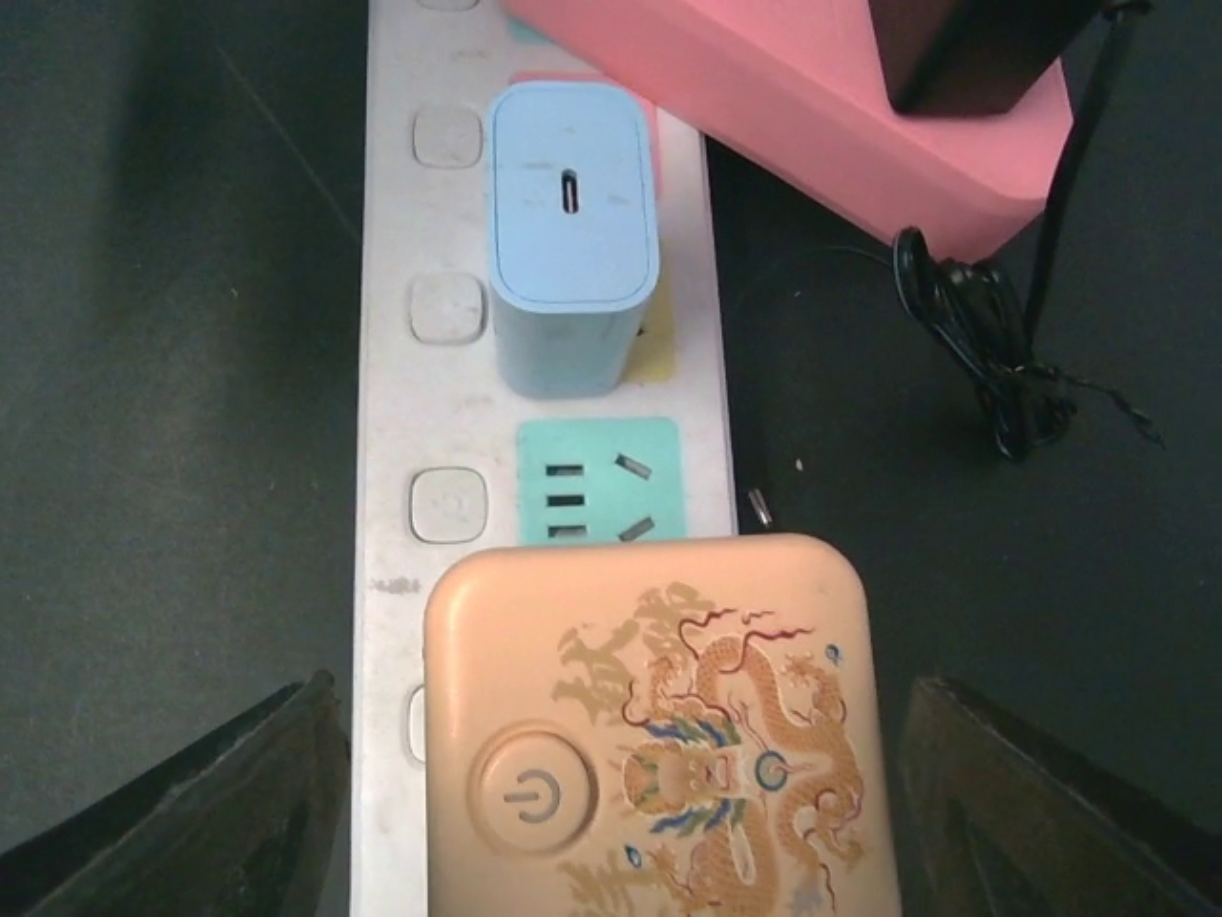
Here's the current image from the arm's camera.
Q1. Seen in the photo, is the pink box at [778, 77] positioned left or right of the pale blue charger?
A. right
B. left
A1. A. right

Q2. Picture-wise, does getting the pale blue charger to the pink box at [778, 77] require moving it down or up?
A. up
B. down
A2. A. up

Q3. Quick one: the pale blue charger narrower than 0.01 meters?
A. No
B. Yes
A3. A. No

